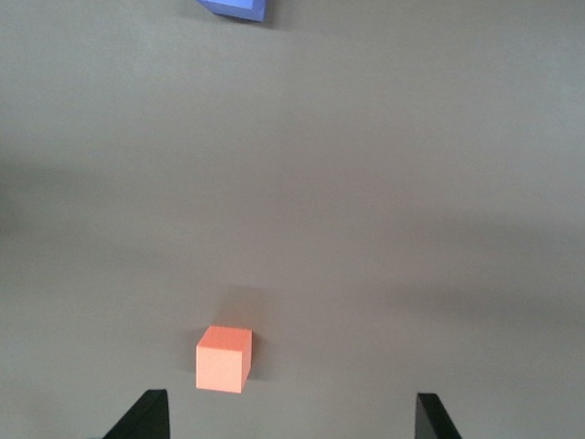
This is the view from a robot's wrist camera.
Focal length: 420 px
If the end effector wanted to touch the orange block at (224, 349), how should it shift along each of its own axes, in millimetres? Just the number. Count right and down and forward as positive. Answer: (-114, 114, 365)
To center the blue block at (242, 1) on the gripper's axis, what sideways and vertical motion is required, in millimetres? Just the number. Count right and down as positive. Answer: (-67, -271)
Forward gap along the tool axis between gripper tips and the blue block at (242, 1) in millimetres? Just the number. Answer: 280
